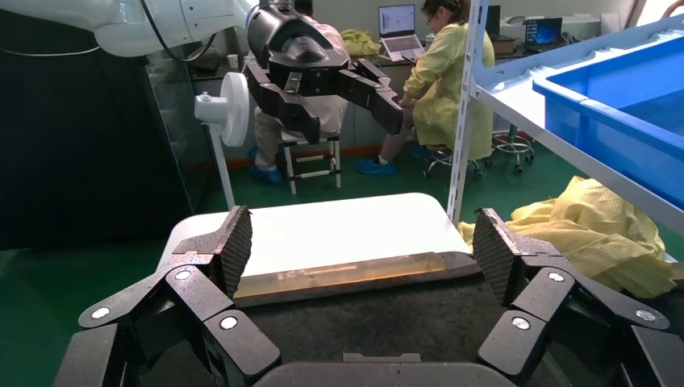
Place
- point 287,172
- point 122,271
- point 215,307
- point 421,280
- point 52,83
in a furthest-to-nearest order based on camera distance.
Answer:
point 287,172 > point 122,271 > point 52,83 > point 421,280 > point 215,307

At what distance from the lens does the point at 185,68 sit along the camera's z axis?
2.210 m

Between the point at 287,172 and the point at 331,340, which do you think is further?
the point at 287,172

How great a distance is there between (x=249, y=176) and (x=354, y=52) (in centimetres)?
122.2

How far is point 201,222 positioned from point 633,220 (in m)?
0.850

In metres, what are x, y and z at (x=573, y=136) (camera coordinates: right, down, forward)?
(0.260, -0.069, 0.396)

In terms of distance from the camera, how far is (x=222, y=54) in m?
2.683

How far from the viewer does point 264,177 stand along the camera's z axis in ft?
8.522

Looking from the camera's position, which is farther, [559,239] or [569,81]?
[559,239]

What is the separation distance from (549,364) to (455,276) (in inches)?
6.73

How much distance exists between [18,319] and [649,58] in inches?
90.92

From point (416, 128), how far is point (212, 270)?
2.360 m

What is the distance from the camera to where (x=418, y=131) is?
2369 mm

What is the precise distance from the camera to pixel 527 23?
256.2cm

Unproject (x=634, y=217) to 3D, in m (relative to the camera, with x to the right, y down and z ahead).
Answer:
(0.537, 0.037, 0.644)

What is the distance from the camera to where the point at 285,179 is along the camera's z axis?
2.579 m

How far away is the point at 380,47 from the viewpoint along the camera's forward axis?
104.21 inches

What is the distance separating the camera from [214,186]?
250.9cm

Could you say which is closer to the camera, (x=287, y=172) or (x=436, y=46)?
(x=436, y=46)

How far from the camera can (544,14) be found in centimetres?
282.5

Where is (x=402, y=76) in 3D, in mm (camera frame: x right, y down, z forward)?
(419, -863, 2518)

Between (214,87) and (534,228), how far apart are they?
7.420 ft

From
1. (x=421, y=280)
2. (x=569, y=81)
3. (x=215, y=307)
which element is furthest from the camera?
(x=421, y=280)
